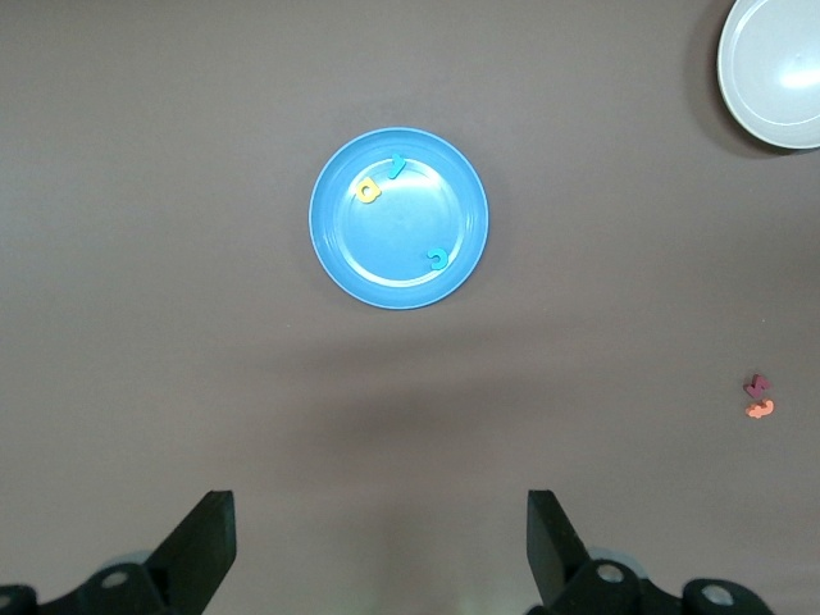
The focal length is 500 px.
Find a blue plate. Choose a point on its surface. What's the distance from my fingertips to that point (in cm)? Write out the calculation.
Where the fingertips would meet: at (382, 500), depth ≈ 16.4 cm
Blue plate: at (397, 245), depth ≈ 56.9 cm
Forward = object depth − fingertip depth = 56.9 − 16.4 = 40.5 cm
Right of the fingertips ≈ -0.8 cm
Down from the fingertips ≈ -14.0 cm
Straight-line distance = √(forward² + right² + down²) = √(40.5² + (-0.8)² + (-14.0)²) = 42.9 cm
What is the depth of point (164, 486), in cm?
62.5
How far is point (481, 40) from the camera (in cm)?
53.4
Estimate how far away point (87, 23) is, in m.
0.530
